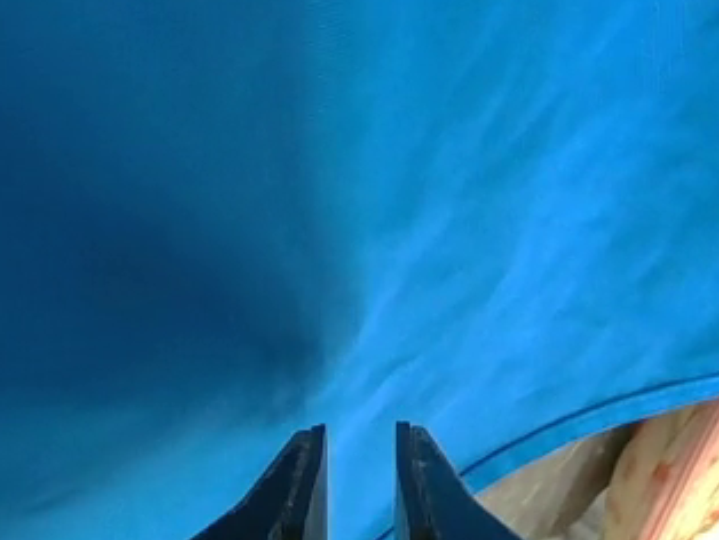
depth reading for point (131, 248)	11 centimeters.
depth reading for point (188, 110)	11 centimeters.
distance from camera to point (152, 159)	11 centimeters.
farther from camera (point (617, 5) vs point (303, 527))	Point (617, 5).
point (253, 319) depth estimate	14 centimeters.
